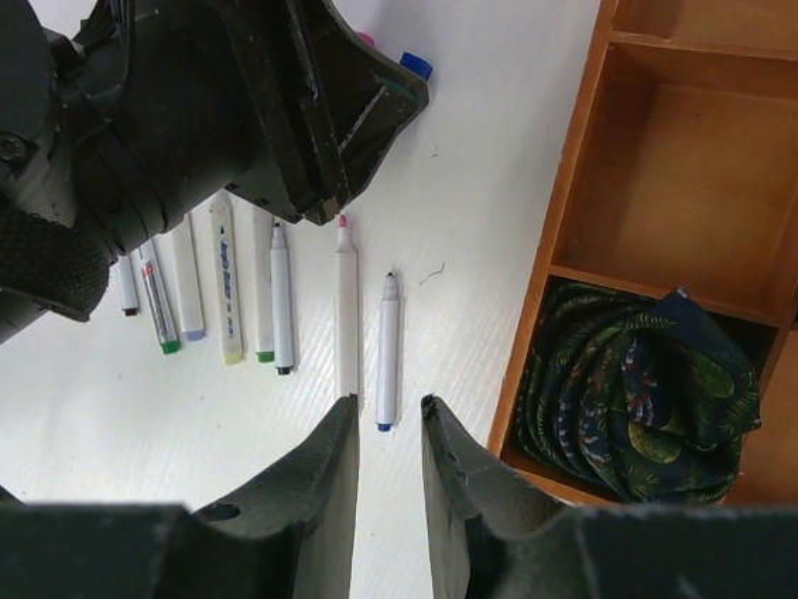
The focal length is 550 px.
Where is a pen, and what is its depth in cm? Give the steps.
Position in the image: (389, 332)
Endpoints: (385, 431), (391, 273)
Size in pixels = sqrt((391 - 385)^2 + (431 - 273)^2) = 158 px
Actual size: about 8.5 cm
Distance = focal length * actual size / size in pixels = 550 * 8.5 / 158 = 29.6 cm
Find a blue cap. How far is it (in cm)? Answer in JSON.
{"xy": [423, 71], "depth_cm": 26.0}
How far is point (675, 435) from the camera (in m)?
0.193
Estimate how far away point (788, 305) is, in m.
0.186
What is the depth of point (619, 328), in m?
0.201
